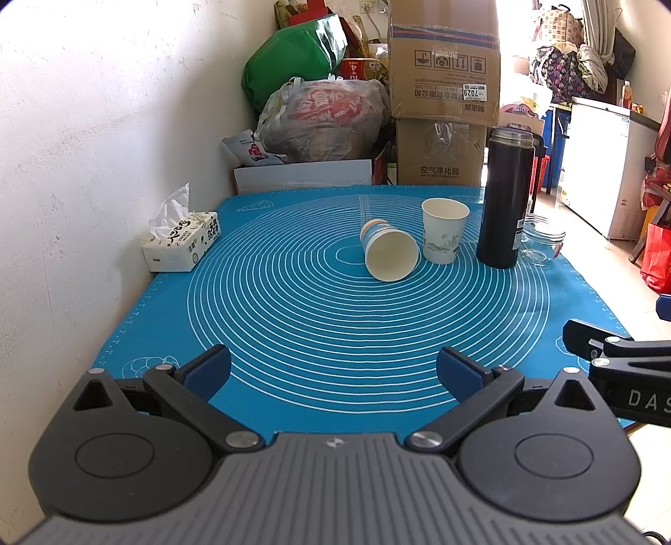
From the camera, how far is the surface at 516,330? Approximately 30.8 cm.
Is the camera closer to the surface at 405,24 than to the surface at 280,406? No.
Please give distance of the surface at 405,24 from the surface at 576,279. Approximately 61.1 cm.
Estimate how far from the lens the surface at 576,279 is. Approximately 37.7 cm.
